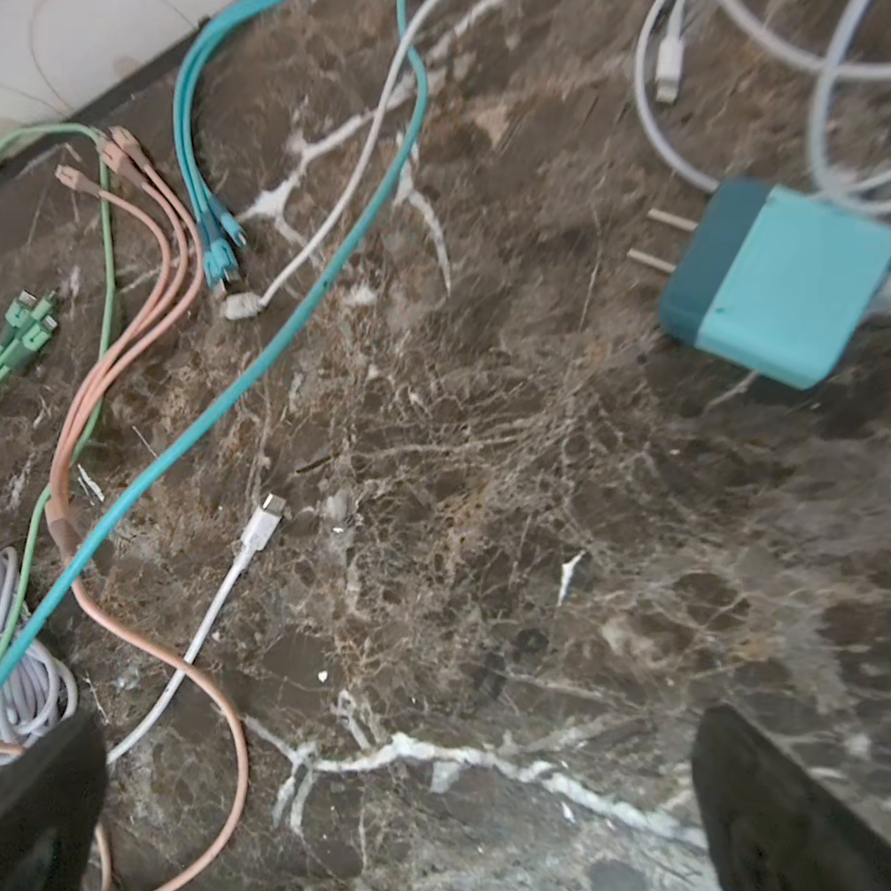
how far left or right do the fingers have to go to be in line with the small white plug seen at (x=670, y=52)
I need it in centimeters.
right by 9.2 cm
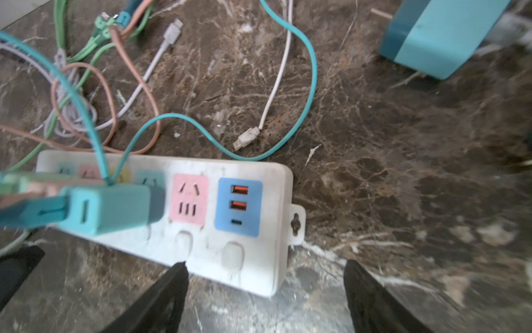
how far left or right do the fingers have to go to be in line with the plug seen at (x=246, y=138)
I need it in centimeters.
left by 1.4 cm
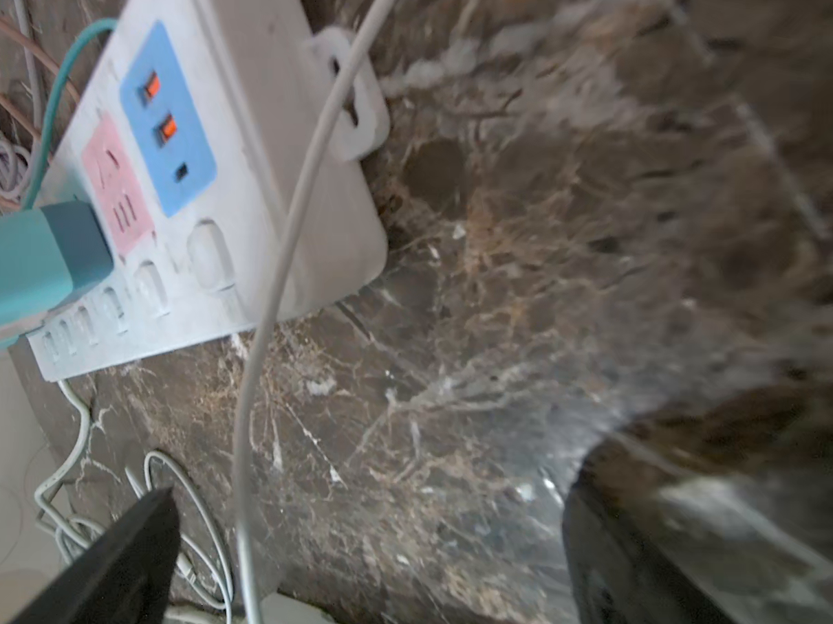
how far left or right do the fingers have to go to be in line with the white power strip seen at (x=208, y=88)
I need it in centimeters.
left by 3.1 cm
